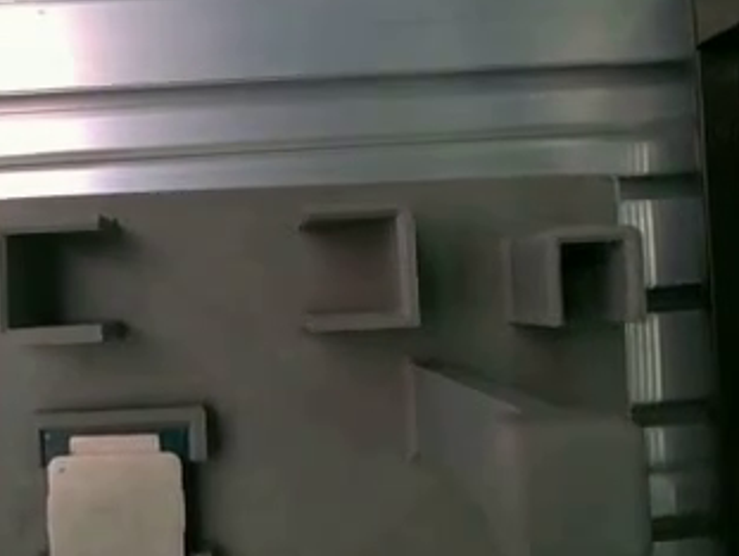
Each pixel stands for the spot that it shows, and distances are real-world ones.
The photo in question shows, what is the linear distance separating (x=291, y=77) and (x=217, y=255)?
0.219 ft

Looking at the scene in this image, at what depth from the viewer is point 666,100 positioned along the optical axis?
0.342 m

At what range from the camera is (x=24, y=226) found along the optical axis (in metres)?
0.269

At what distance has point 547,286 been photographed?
28.8 centimetres

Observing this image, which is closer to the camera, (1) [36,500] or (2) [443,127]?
(1) [36,500]

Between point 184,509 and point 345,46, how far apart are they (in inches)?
6.47

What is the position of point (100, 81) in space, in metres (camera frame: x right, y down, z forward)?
(-0.092, -0.067, 0.313)

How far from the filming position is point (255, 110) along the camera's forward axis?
12.66 inches

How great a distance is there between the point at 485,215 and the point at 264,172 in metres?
0.077

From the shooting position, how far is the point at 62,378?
305 mm

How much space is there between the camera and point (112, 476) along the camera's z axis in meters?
0.293

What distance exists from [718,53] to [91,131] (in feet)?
0.697

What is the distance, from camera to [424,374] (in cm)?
30.0

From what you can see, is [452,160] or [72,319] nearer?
[72,319]

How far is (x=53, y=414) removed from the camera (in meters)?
0.295

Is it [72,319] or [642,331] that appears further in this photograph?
[642,331]

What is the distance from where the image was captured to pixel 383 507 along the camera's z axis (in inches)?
12.62

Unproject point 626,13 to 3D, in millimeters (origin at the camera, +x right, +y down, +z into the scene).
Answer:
(89, -93, 339)

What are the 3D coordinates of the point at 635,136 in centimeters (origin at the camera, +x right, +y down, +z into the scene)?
(9.2, -5.0, 34.1)

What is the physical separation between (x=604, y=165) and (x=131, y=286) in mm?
169

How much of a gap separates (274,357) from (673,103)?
166 millimetres
